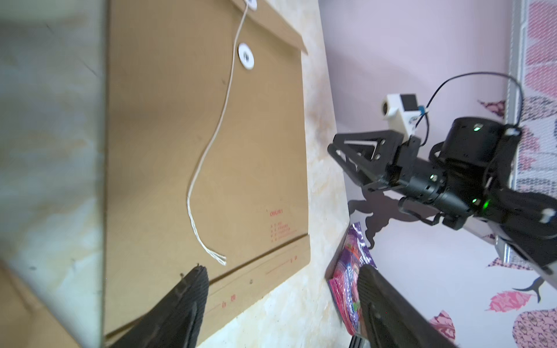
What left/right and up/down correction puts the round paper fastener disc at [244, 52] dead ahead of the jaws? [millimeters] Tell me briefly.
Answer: 38 mm left and 96 mm up.
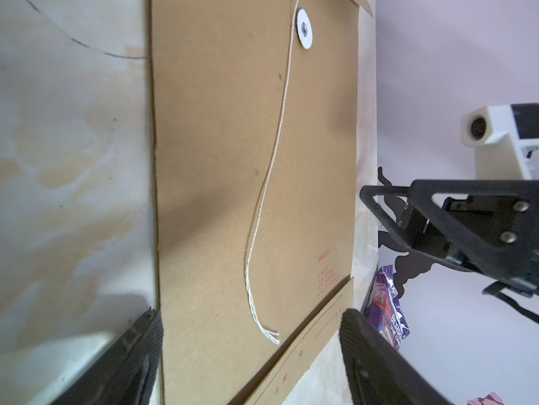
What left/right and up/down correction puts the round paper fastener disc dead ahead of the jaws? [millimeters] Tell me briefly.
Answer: 39 mm right and 104 mm up.
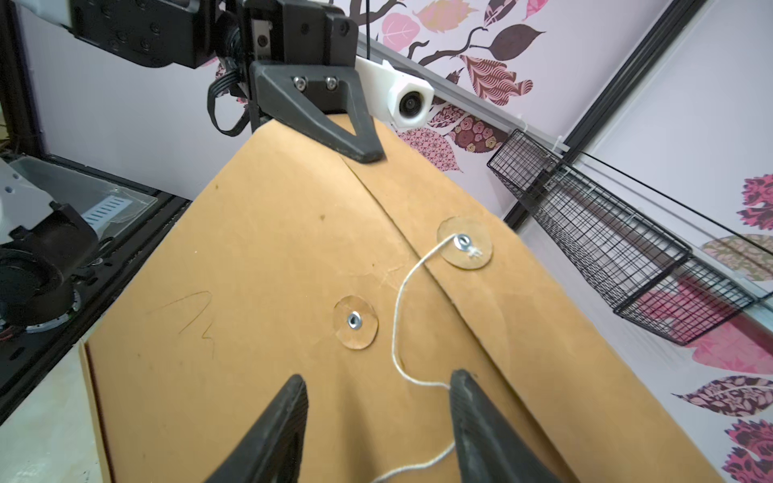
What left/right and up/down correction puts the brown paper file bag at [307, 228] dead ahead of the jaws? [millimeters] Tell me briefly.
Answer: 38 mm left and 26 mm up.
